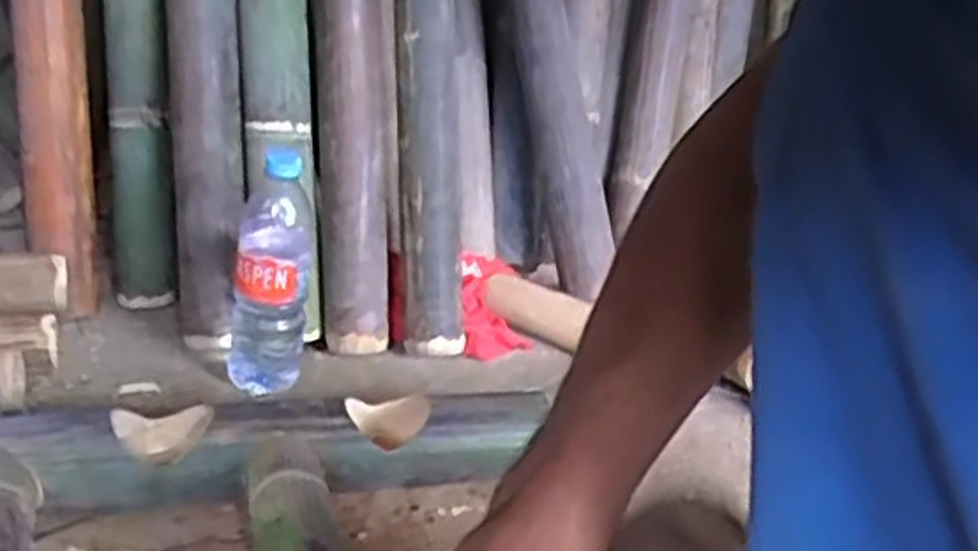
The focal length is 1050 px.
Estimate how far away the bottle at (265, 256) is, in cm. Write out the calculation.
Edge pixels: (286, 147), (261, 396)
Real size ~ 24.3 cm
Size in the image = sqrt((286 - 261)**2 + (396 - 147)**2) = 250 px
Depth = focal length * real size / size in the image = 1050 * 24.3 / 250 = 102.1 cm
